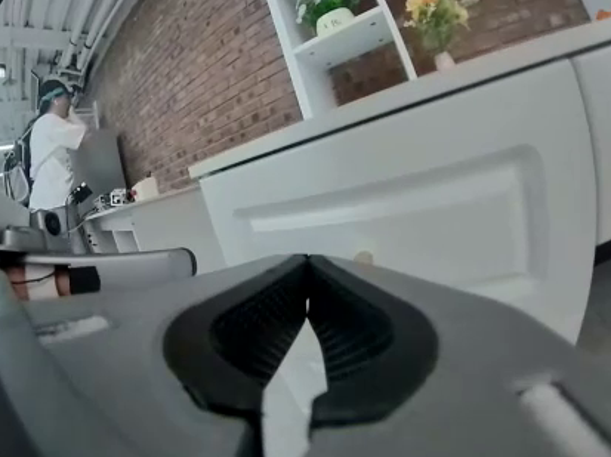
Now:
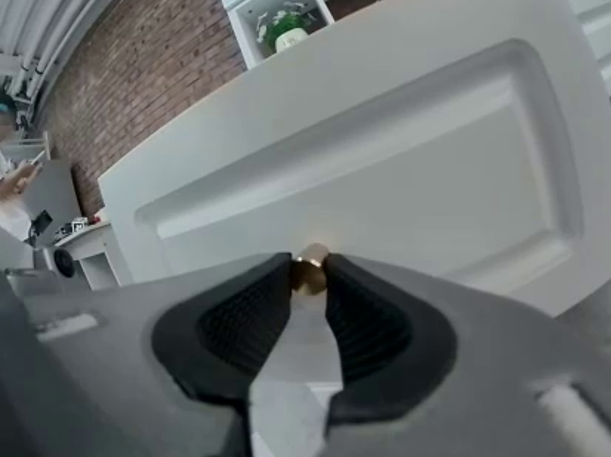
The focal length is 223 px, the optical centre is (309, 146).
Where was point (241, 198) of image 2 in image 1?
hidden
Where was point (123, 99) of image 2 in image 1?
[166, 75]
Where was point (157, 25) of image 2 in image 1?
[199, 1]
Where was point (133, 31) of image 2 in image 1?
[176, 7]
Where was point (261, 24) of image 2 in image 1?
[300, 2]
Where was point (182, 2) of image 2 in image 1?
out of view
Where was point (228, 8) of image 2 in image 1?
out of view
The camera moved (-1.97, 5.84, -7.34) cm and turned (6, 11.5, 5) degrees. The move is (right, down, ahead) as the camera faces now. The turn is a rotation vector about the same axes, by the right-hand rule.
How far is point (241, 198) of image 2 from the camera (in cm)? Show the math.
In image 1: hidden, so can't triangulate
Estimated depth ~ 12.9 cm
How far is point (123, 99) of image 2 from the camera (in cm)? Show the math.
In image 1: (166, 75)
Lens distortion: too large to triangulate
Estimated depth ~ 124.4 cm
